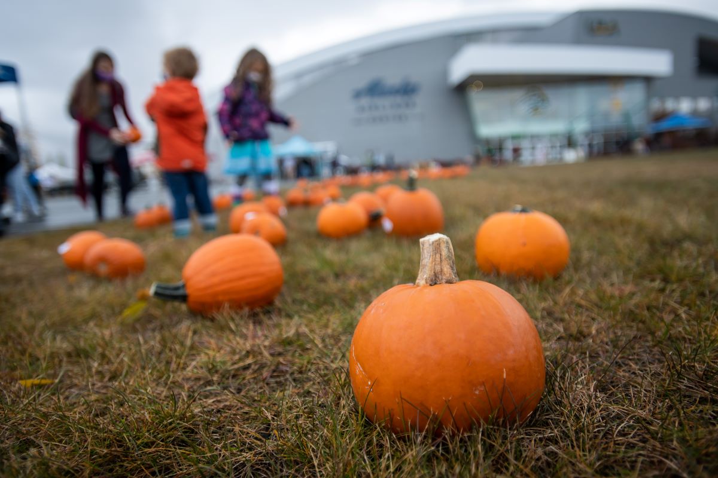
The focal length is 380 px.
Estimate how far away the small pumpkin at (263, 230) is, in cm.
305.7
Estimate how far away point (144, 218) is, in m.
4.824
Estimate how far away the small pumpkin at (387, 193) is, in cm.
459.0
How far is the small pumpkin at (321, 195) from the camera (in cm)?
594.9
